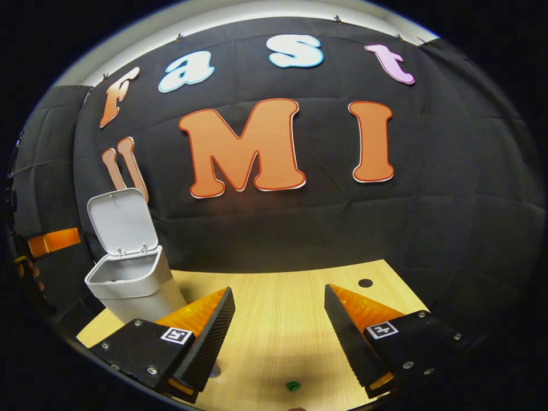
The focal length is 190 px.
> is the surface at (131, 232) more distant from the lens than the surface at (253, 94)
no
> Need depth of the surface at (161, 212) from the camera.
about 526 mm
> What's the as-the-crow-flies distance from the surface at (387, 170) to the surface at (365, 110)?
about 216 mm
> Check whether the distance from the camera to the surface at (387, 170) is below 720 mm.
yes
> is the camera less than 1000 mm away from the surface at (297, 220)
yes
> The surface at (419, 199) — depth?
about 500 mm
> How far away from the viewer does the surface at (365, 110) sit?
about 427 mm
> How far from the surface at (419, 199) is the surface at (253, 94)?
about 659 mm
